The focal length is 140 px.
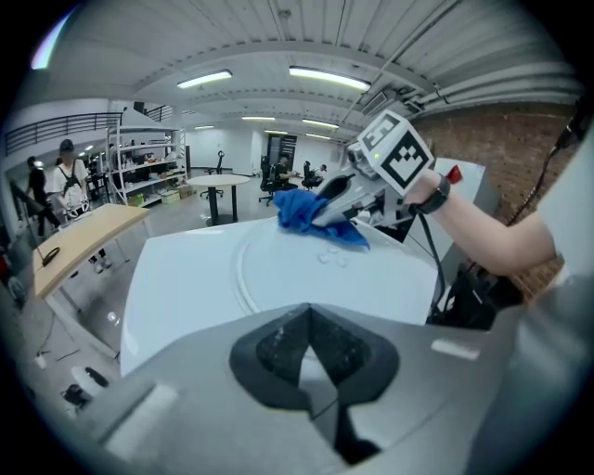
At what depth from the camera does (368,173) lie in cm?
16.1

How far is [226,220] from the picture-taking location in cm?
221.2

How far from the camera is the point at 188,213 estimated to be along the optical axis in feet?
7.567

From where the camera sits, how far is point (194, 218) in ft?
7.194

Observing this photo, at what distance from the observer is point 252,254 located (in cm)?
16.4

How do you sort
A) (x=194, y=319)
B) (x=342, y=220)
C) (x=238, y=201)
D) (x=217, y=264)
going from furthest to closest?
1. (x=238, y=201)
2. (x=342, y=220)
3. (x=217, y=264)
4. (x=194, y=319)

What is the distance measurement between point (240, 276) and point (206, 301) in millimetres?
45

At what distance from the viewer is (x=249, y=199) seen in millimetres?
3270

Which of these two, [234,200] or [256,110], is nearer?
[234,200]

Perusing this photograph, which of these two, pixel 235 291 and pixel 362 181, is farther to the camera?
pixel 362 181

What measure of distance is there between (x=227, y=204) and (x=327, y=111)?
388.6cm

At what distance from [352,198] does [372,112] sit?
3524 mm

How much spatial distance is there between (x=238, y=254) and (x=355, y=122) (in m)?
5.444

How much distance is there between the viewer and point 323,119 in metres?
3.929

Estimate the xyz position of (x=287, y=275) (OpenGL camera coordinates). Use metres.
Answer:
(-0.016, -0.044, -0.148)

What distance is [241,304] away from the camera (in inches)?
4.72

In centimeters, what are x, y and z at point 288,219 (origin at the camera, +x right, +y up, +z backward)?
(-2.1, 2.4, -21.3)
